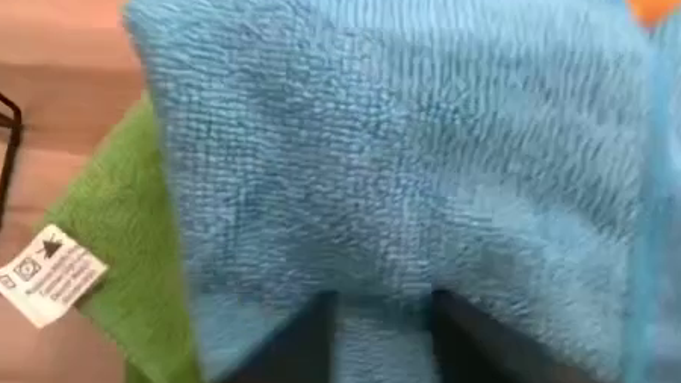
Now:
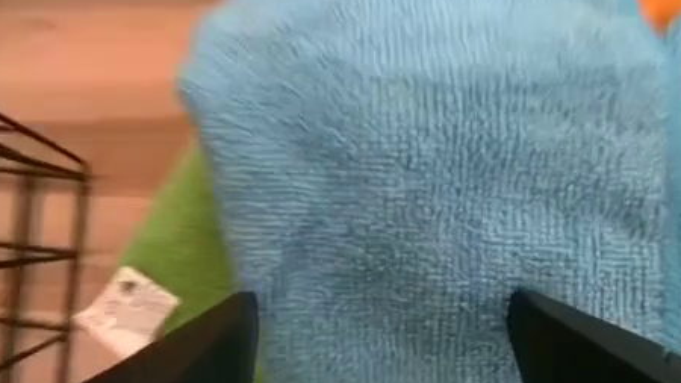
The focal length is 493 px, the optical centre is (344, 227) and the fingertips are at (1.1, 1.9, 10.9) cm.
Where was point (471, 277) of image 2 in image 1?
[431, 258]
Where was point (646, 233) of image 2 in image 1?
[616, 231]
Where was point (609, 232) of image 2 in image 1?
[578, 225]
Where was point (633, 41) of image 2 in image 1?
[620, 31]
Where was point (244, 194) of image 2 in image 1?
[195, 145]
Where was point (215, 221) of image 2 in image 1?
[160, 180]
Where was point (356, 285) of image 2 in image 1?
[311, 254]
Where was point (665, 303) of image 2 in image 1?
[627, 307]
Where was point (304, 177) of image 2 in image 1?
[262, 133]
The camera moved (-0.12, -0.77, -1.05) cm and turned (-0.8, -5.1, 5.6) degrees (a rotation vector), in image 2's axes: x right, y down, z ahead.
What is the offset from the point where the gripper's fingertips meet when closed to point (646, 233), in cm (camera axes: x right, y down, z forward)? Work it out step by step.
Same point in image 1: (616, 231)
Lens distortion: small
Corrected for the turn = (616, 231) rotated by (0.8, 5.1, -5.6) degrees = (675, 194)
Disparity in y = 194 - 233 = -39 px
Pixels from centre = 194 - 227 = -33 px
Depth = (focal length * move down - pixels from centre * move ahead) / disparity = (493 * (-0.77) - (-33) * (-1.05)) / (-39) = (-379.61 - 34.65) / (-39) = -414.26 / (-39) = 10.6 cm
Right of the camera = (x - centre x) * depth / focal length = (646 - 344) * 10.6 / 493 = 6.5 cm
Down from the camera = (y - centre y) * depth / focal length = (233 - 227) * 10.6 / 493 = 0.1 cm
From the fingertips = (right, down, depth) - fingertips = (6.5, 0.1, 10.6) - (1.1, 1.9, 10.9) = (5.4, -1.8, -0.3) cm
Would closing now pinch that exact spot? no
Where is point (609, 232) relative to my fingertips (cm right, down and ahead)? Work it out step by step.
Same point in image 1: (578, 225)
Lens distortion: small
Corrected for the turn = (578, 225) rotated by (0.8, 5.1, -5.6) degrees = (633, 192)
Disparity in y = 192 - 232 = -40 px
Pixels from centre = 192 - 227 = -35 px
Depth = (focal length * move down - pixels from centre * move ahead) / disparity = (493 * (-0.77) - (-35) * (-1.05)) / (-40) = (-379.61 - 36.75) / (-40) = -416.36 / (-40) = 10.4 cm
Right of the camera = (x - centre x) * depth / focal length = (609 - 344) * 10.4 / 493 = 5.6 cm
Down from the camera = (y - centre y) * depth / focal length = (232 - 227) * 10.4 / 493 = 0.1 cm
From the fingertips = (right, down, depth) - fingertips = (5.6, 0.1, 10.4) - (1.1, 1.9, 10.9) = (4.5, -1.8, -0.5) cm
Would closing now pinch that exact spot? no
